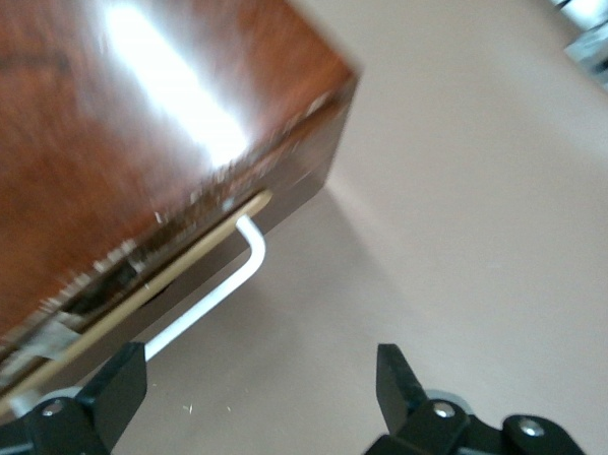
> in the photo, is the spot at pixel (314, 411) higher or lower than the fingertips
lower
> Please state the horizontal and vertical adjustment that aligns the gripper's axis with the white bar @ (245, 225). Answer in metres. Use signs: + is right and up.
(-0.013, 0.051)
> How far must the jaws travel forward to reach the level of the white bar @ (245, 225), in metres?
0.063
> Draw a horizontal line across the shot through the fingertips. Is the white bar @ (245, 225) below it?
no
